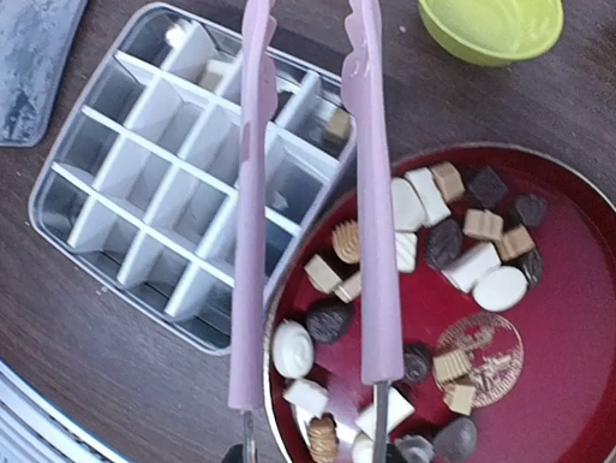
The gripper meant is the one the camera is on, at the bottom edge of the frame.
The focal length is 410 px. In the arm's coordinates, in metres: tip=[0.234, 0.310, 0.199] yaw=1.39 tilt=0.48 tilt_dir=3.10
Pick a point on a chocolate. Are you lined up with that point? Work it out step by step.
Chocolate: pixel (443, 239)
Where the gripper would land: (331, 342)
Offset right in the image ≈ 0.075 m
Offset up in the image ≈ 0.066 m
Image right, in the arm's axes = (cos(yaw), sin(yaw)) = (cos(1.39), sin(1.39)) = (0.180, 0.984)
Image up, in the arm's axes = (-sin(yaw), cos(yaw)) = (-0.984, 0.180)
Move = offset right × image right + offset up × image up = 0.075 × (0.180, 0.984) + 0.066 × (-0.984, 0.180) = (-0.051, 0.086) m
Goal = tip + move = (0.234, 0.310) + (-0.051, 0.086) = (0.183, 0.396) m
Distance to move = √((-0.051)² + 0.086²) = 0.100 m
Lined up (within 0.02 m)? 0.100 ≥ 0.02, so no
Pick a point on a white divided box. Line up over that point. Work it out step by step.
White divided box: pixel (135, 195)
Where the gripper would land: (331, 342)
Offset right in the image ≈ -0.144 m
Offset up in the image ≈ 0.104 m
Image right, in the arm's axes = (cos(yaw), sin(yaw)) = (cos(1.39), sin(1.39)) = (0.180, 0.984)
Image up, in the arm's axes = (-sin(yaw), cos(yaw)) = (-0.984, 0.180)
Move = offset right × image right + offset up × image up = -0.144 × (0.180, 0.984) + 0.104 × (-0.984, 0.180) = (-0.128, -0.123) m
Goal = tip + move = (0.234, 0.310) + (-0.128, -0.123) = (0.106, 0.187) m
Distance to move = √((-0.128)² + (-0.123)²) = 0.178 m
Lined up already (within 0.02 m)? 0.178 ≥ 0.02, so no
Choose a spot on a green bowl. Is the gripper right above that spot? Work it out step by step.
Green bowl: pixel (491, 11)
Where the gripper would land: (331, 342)
Offset right in the image ≈ 0.136 m
Offset up in the image ≈ 0.246 m
Image right, in the arm's axes = (cos(yaw), sin(yaw)) = (cos(1.39), sin(1.39)) = (0.180, 0.984)
Image up, in the arm's axes = (-sin(yaw), cos(yaw)) = (-0.984, 0.180)
Move = offset right × image right + offset up × image up = 0.136 × (0.180, 0.984) + 0.246 × (-0.984, 0.180) = (-0.218, 0.178) m
Goal = tip + move = (0.234, 0.310) + (-0.218, 0.178) = (0.016, 0.488) m
Distance to move = √((-0.218)² + 0.178²) = 0.281 m
Lined up (within 0.02 m)? 0.281 ≥ 0.02, so no
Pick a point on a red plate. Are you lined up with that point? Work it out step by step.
Red plate: pixel (574, 343)
Where the gripper would land: (331, 342)
Offset right in the image ≈ 0.190 m
Offset up in the image ≈ -0.016 m
Image right, in the arm's axes = (cos(yaw), sin(yaw)) = (cos(1.39), sin(1.39)) = (0.180, 0.984)
Image up, in the arm's axes = (-sin(yaw), cos(yaw)) = (-0.984, 0.180)
Move = offset right × image right + offset up × image up = 0.190 × (0.180, 0.984) + (-0.016) × (-0.984, 0.180) = (0.050, 0.184) m
Goal = tip + move = (0.234, 0.310) + (0.050, 0.184) = (0.284, 0.494) m
Distance to move = √(0.050² + 0.184²) = 0.191 m
Lined up (within 0.02 m)? 0.191 ≥ 0.02, so no
